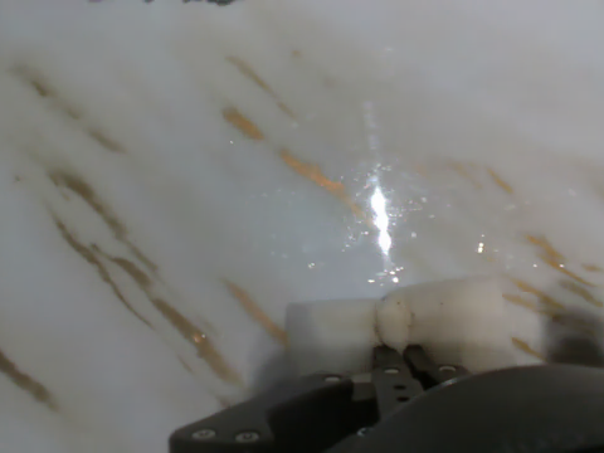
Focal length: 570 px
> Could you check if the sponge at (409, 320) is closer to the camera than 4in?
No
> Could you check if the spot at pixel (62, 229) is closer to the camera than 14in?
Yes
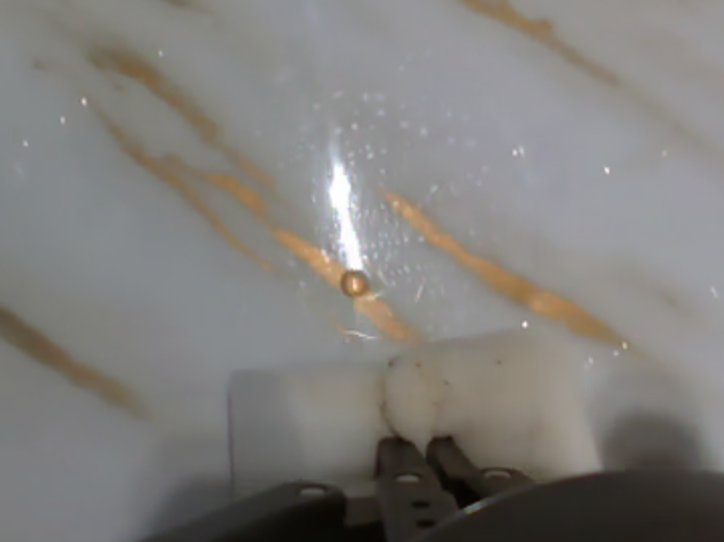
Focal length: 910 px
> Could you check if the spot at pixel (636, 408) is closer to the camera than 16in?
Yes
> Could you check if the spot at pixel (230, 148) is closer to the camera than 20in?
Yes
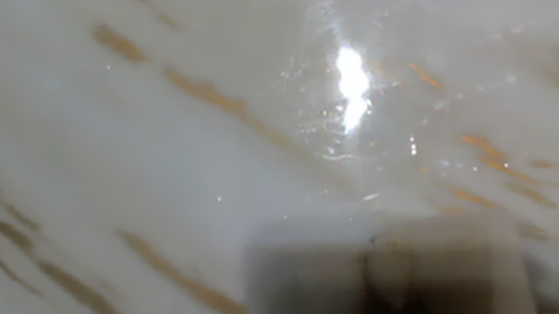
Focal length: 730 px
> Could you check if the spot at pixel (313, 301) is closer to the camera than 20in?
Yes
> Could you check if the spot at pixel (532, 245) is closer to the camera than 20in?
Yes
